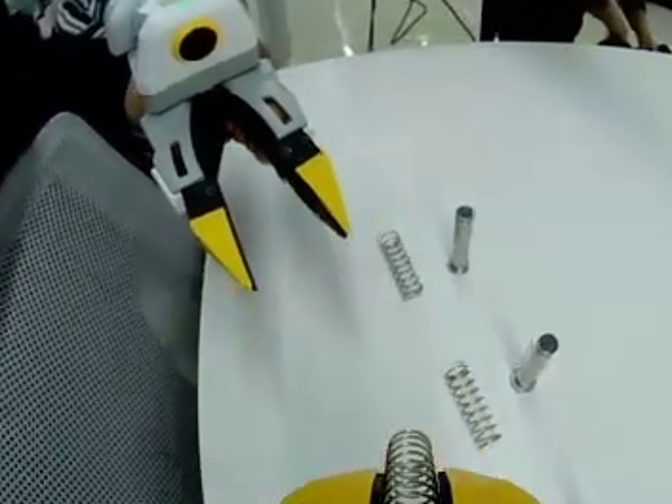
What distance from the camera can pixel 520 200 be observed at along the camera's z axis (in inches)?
12.54

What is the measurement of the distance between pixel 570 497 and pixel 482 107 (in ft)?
1.290

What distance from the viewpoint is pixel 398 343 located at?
258 millimetres

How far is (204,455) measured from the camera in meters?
0.233

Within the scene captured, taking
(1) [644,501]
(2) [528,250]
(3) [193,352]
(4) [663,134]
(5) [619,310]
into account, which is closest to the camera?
(1) [644,501]

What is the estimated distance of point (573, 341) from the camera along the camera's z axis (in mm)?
233

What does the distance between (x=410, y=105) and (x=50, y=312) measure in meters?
0.399

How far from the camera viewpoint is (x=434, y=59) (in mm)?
500

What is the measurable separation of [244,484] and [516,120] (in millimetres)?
422

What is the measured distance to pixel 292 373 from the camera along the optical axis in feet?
0.849

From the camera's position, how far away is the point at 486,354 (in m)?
0.241

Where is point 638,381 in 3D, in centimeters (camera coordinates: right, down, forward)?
(20.1, 8.3, 20.4)

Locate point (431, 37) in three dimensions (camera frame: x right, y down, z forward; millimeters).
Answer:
(524, -1327, 2163)

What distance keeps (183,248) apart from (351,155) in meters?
0.181

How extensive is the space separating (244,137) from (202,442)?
208mm

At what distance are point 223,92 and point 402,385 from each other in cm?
21.7

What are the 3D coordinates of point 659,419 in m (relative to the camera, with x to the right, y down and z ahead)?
(0.209, 0.106, 0.183)

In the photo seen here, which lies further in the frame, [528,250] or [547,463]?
[528,250]

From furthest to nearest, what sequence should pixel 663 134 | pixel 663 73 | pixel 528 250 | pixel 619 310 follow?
1. pixel 663 73
2. pixel 663 134
3. pixel 528 250
4. pixel 619 310

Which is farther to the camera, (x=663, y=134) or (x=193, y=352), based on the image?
(x=663, y=134)

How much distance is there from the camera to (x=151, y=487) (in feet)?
0.699

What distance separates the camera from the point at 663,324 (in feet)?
0.732

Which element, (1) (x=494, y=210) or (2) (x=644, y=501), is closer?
(2) (x=644, y=501)
